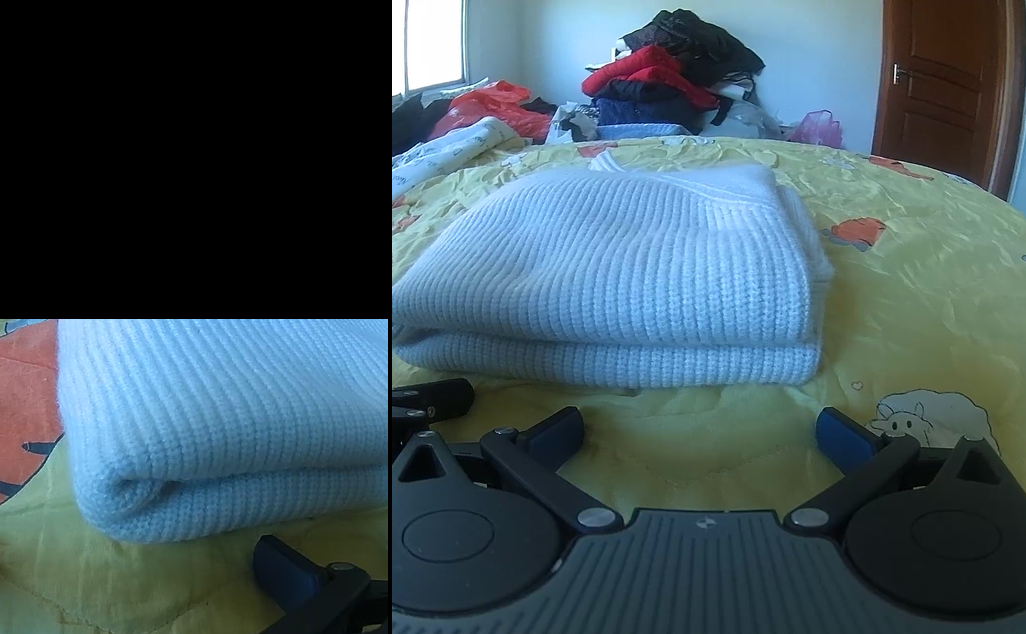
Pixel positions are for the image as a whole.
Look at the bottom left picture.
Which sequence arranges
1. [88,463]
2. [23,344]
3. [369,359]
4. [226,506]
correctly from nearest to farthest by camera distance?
[88,463] < [226,506] < [369,359] < [23,344]

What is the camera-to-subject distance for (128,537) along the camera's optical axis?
0.453 feet

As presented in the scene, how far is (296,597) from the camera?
11.1 centimetres

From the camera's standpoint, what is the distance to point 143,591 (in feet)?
0.442

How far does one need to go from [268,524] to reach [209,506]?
0.033 metres

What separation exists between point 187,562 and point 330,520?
66mm

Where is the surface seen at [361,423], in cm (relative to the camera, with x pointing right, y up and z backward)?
(6.2, 1.8, -14.2)

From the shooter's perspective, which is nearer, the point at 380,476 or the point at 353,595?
the point at 353,595

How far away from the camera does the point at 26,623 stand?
119 mm

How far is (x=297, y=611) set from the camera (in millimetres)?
82

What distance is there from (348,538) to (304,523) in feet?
0.067

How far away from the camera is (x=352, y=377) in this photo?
159mm

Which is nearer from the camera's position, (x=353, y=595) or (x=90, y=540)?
(x=353, y=595)

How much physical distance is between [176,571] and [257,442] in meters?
0.052

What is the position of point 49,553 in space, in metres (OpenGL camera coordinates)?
(-0.051, -0.029, -0.141)

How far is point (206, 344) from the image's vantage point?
0.153 m

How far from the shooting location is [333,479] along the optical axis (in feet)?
0.499

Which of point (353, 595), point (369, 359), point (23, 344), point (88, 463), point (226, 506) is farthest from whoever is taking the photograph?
point (23, 344)

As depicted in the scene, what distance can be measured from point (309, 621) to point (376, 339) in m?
0.155

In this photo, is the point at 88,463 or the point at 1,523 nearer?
the point at 88,463

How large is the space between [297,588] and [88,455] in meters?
0.073

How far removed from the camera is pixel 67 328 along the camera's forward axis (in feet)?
0.596

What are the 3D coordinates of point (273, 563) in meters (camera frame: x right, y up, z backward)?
(0.026, -0.027, -0.128)
